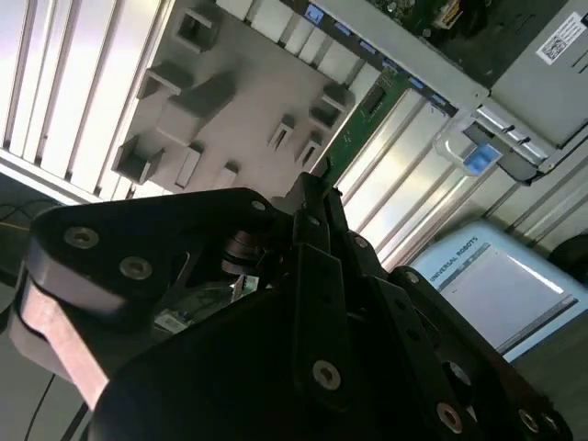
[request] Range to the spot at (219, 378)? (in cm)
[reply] 6 centimetres from the camera.
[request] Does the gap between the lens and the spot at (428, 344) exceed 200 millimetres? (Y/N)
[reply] N
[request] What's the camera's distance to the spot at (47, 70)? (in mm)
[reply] 401 millimetres or so.
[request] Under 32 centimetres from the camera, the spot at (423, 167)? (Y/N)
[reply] N
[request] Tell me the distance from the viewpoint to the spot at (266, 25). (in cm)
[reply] It's 36 centimetres away.
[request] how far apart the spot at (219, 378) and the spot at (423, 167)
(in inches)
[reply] About 16 inches apart.
